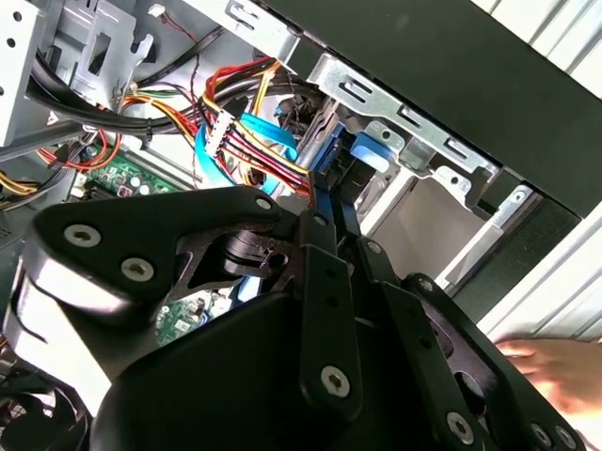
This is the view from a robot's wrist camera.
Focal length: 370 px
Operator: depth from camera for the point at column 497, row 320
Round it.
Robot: 38 centimetres.
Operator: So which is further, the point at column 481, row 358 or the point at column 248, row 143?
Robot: The point at column 248, row 143.
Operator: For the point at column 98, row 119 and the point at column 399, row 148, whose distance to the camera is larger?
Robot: The point at column 98, row 119.
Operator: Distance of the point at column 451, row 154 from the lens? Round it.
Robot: 14 centimetres.
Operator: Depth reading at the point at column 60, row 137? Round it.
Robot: 25 centimetres.
